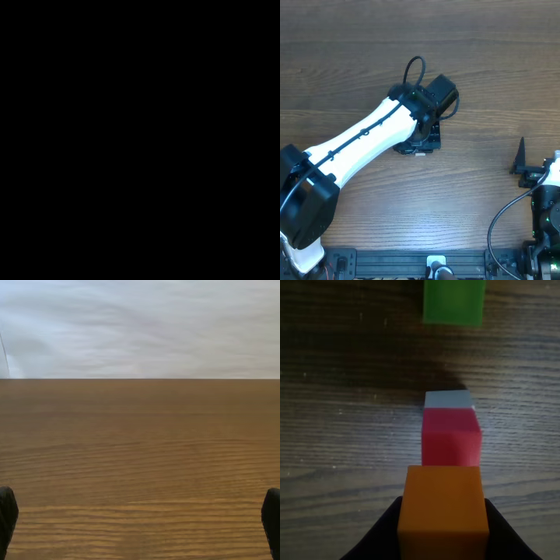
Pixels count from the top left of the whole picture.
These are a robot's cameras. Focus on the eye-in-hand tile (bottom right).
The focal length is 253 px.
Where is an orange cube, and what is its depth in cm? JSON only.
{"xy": [444, 508], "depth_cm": 7.7}
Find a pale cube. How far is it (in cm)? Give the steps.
Pixel: (449, 399)
Edges: (425, 398), (471, 398)
Apparent span = 471 - 425 = 46 px
True span: about 2.6 cm
Depth = focal length * true span / apparent span = 253 * 2.6 / 46 = 14.3 cm
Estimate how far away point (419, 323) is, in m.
0.136
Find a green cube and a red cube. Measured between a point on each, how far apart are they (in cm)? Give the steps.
Green cube: pixel (454, 302), depth: about 10.6 cm
Red cube: pixel (451, 438), depth: about 10.9 cm
Offset across the image: about 5.8 cm
Depth offset = 10.9 - 10.6 = 0.3 cm
Straight-line distance = sqrt(offset across the image^2 + depth offset^2) = sqrt(5.8^2 + 0.3^2) = 5.8 cm
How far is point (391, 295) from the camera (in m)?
0.130
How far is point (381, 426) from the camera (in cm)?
16.1
